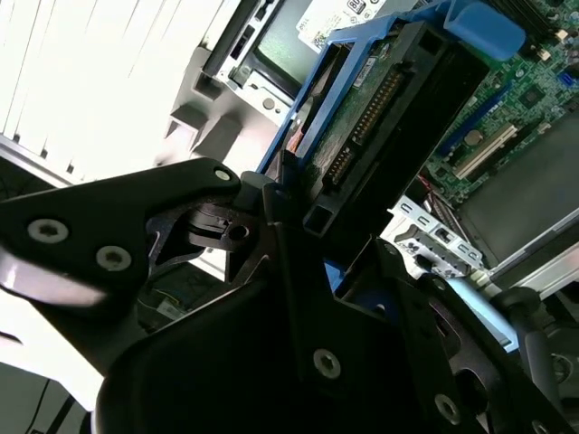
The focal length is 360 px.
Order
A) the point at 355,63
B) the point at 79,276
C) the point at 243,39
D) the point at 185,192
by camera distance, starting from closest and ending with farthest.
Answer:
the point at 79,276, the point at 185,192, the point at 355,63, the point at 243,39

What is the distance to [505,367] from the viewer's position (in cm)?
9.7

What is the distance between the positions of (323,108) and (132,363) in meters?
0.138

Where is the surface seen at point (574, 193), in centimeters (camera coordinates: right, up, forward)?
(27.8, 2.1, 34.2)

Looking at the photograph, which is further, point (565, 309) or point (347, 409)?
point (565, 309)

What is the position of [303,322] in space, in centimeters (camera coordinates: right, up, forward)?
(0.3, -2.2, 7.4)

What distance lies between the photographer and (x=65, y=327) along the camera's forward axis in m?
0.065

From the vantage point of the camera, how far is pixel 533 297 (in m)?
0.583

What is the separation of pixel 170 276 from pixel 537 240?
1612 mm

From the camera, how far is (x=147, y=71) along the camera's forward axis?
0.446 metres

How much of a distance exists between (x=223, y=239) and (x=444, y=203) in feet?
1.418

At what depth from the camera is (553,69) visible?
0.395m

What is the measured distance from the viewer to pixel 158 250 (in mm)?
97

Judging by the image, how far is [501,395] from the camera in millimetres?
91

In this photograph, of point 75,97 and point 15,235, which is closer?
point 15,235

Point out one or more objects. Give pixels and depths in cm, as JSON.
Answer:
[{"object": "disk", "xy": [380, 100], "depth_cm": 11.4}]

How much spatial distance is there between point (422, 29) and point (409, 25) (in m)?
0.011

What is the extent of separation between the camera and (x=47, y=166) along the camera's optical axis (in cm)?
52.2
